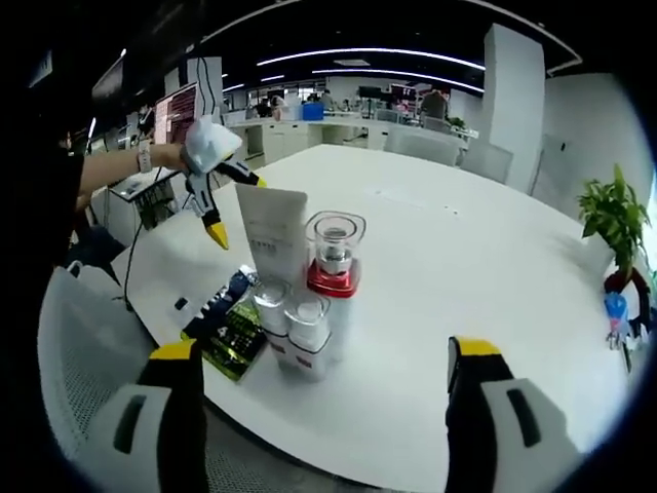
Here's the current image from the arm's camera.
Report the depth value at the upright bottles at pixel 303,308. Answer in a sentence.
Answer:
From the lens, the upright bottles at pixel 303,308 is about 141 mm away.
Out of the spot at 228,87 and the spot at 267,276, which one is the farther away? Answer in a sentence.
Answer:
For the spot at 228,87 versus the spot at 267,276, the deeper object is the spot at 228,87.
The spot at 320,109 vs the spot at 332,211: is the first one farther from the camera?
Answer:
yes
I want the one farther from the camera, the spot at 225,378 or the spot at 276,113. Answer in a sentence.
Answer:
In terms of distance to the camera, between the spot at 225,378 and the spot at 276,113 the larger belongs to the spot at 276,113.
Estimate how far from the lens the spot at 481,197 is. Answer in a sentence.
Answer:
From the viewpoint of this photo, the spot at 481,197 is 598 mm away.
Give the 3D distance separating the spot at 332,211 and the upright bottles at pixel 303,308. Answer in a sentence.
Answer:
The estimated distance from the upright bottles at pixel 303,308 to the spot at 332,211 is 374 mm.
